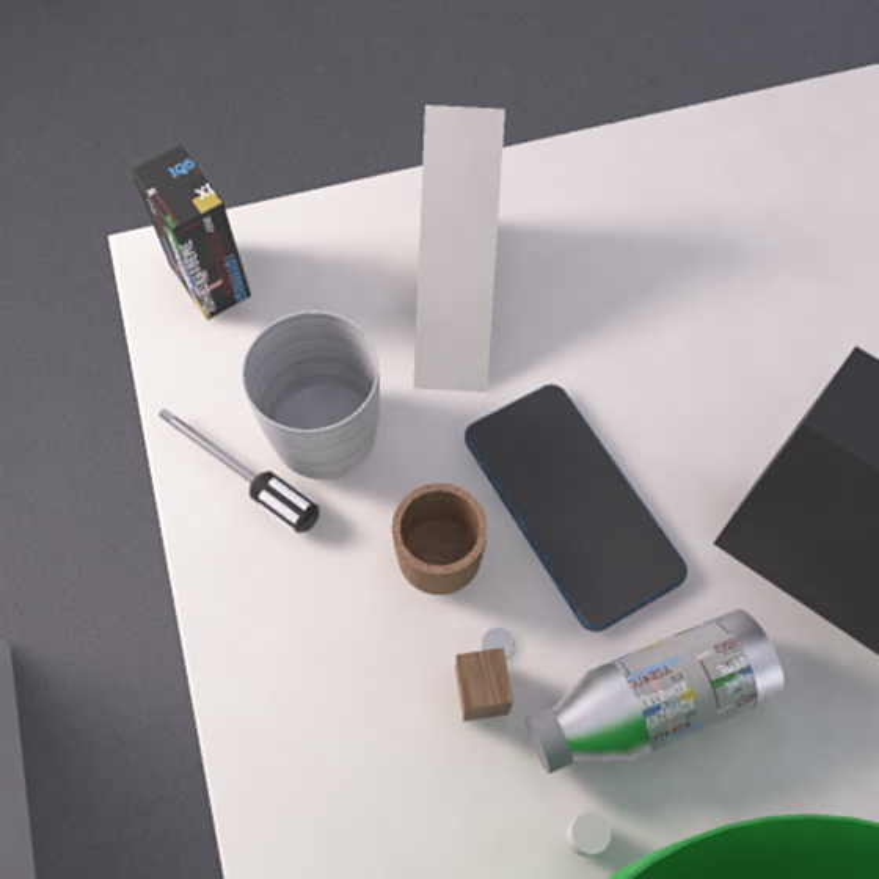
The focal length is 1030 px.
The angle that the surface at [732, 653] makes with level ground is 5°.
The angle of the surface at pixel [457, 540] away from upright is 90°.
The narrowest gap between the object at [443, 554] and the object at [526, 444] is 0.9 in.
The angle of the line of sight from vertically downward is 25°.
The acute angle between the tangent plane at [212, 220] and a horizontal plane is 89°.
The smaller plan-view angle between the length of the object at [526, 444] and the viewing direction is 30°.
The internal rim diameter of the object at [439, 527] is 1.7 in.
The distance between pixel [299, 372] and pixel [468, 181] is 6.0 in.
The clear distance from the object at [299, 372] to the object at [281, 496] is 0.3 in.
